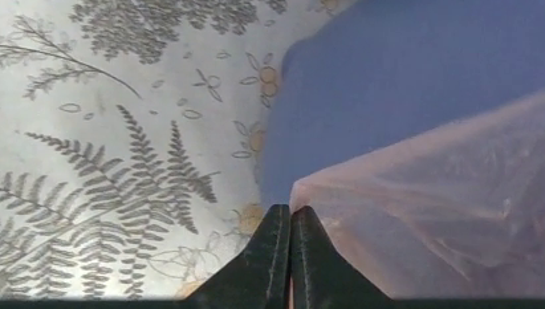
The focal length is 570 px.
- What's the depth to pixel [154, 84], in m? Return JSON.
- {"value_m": 0.291}
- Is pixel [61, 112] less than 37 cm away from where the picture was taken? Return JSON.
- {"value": true}
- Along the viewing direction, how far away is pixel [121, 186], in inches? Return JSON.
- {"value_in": 11.4}
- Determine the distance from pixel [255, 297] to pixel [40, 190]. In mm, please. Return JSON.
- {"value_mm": 215}
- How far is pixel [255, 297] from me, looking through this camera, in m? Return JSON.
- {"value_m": 0.086}
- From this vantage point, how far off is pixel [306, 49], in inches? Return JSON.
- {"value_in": 11.7}
